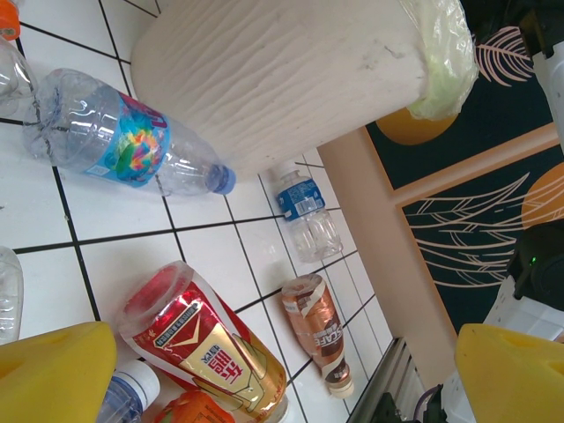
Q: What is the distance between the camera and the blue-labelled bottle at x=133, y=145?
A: about 0.262 m
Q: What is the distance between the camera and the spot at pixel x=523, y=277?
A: about 0.353 m
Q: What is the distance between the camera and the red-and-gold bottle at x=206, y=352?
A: about 0.245 m
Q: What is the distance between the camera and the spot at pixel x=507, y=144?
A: about 0.676 m
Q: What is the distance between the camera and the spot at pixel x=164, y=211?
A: about 0.348 m
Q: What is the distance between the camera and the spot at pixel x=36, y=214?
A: about 0.247 m
